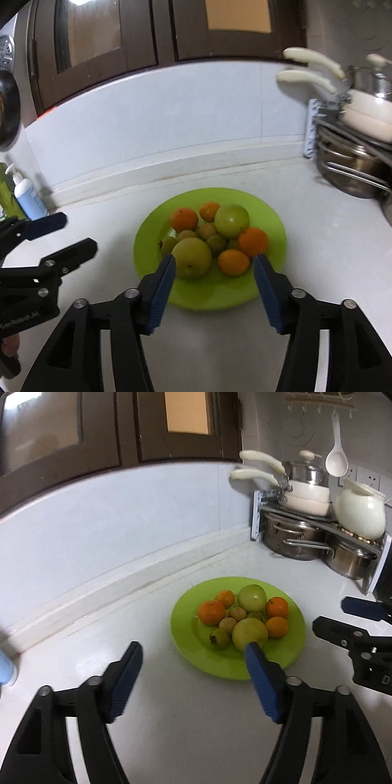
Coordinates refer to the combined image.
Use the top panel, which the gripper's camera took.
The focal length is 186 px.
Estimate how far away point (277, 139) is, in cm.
43.5
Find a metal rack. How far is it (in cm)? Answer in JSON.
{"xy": [360, 142], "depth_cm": 25.2}
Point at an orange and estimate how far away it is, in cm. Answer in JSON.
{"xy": [234, 262], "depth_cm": 21.0}
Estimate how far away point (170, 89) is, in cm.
31.4
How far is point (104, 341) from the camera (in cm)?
15.6
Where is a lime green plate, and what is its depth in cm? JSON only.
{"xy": [272, 217], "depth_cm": 27.7}
